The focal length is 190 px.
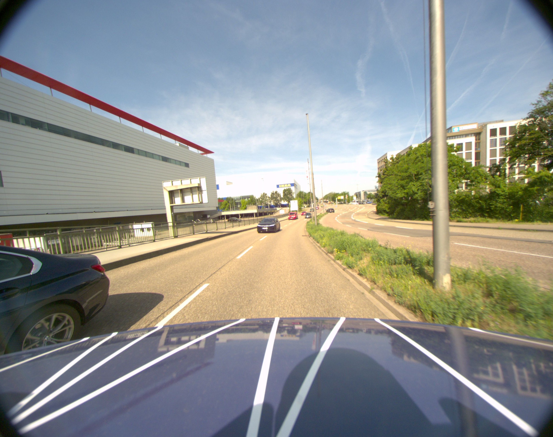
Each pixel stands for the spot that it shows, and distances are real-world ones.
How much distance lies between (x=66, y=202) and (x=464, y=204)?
201ft

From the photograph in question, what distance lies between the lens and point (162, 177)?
5859 centimetres

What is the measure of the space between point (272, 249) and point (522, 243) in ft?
36.2

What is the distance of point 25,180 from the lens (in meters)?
31.5

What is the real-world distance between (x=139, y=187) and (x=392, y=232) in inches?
2304

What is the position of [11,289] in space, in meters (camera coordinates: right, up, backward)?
(-2.74, -0.70, -2.00)

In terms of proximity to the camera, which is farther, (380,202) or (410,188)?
(380,202)

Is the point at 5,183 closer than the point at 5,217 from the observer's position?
No

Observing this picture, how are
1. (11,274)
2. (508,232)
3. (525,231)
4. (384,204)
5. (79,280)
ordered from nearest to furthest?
(11,274) → (79,280) → (525,231) → (508,232) → (384,204)

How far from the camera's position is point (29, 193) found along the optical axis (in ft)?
104

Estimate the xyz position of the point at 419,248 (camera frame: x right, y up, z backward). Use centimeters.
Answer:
(578, -114, -792)

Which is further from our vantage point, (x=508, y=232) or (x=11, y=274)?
(x=508, y=232)

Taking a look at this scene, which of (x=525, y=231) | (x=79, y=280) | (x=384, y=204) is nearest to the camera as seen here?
(x=79, y=280)

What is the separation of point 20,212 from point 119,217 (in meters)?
15.9

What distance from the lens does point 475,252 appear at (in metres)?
6.81

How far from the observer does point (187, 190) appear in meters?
15.2

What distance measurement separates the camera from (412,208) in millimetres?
29186

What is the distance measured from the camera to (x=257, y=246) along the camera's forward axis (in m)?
11.4

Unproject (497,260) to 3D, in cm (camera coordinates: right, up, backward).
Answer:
(644, -115, -568)

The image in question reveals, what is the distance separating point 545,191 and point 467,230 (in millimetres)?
8834

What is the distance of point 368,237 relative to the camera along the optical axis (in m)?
12.7

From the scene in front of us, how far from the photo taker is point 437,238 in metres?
3.02

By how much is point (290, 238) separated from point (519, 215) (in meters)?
18.8
